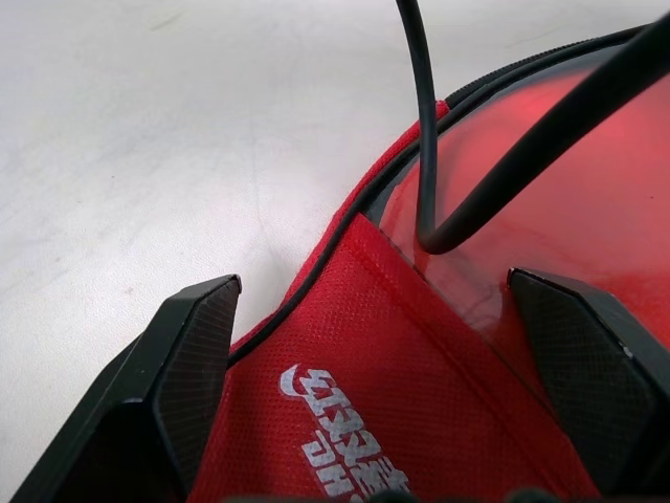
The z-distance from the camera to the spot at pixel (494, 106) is 12.7 cm.
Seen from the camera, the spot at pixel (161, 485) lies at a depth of 6.5 cm.
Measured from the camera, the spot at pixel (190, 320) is 7.2 cm away.
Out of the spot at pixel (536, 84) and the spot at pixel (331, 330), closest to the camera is the spot at pixel (331, 330).
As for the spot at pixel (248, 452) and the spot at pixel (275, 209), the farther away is the spot at pixel (275, 209).
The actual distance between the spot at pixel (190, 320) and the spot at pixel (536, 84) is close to 12.6 cm.
